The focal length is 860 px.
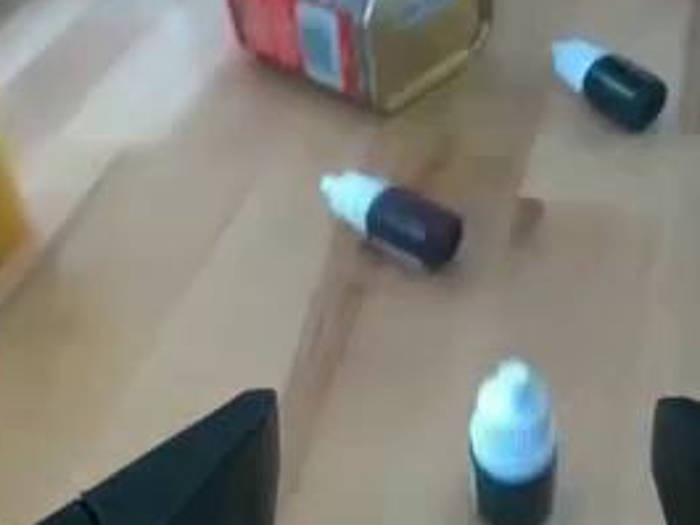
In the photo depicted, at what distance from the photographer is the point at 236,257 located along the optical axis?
0.883 ft

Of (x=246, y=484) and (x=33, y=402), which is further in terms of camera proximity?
(x=33, y=402)

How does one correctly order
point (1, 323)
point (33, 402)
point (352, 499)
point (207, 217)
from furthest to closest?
point (207, 217)
point (1, 323)
point (33, 402)
point (352, 499)

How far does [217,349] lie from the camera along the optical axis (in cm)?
24.3

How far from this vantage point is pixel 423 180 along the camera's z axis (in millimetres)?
284

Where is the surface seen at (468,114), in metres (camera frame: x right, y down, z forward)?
(0.043, -0.053, 0.307)

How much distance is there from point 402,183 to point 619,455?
0.12 metres

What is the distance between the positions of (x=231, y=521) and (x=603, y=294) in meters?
0.18

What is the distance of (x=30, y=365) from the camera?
0.25m

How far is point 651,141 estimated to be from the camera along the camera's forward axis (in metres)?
0.28

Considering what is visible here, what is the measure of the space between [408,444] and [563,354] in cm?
4.9

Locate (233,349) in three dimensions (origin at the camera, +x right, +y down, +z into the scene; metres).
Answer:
(-0.032, 0.025, 0.242)

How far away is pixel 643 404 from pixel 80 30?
0.966ft

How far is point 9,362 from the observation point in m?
0.25

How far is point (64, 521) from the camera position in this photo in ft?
0.23

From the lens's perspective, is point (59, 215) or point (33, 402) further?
point (59, 215)

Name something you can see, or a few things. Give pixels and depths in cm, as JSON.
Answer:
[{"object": "white cap", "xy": [513, 447], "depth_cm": 17.0}]

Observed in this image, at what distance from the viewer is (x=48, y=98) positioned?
1.144 feet
